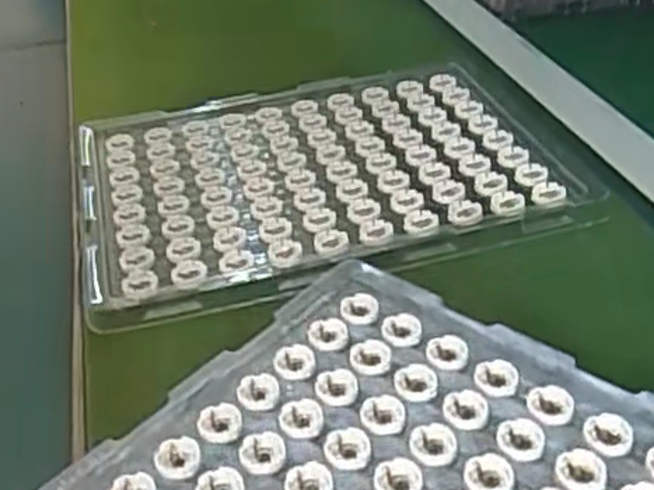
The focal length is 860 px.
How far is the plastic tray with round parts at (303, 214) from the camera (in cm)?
64.3
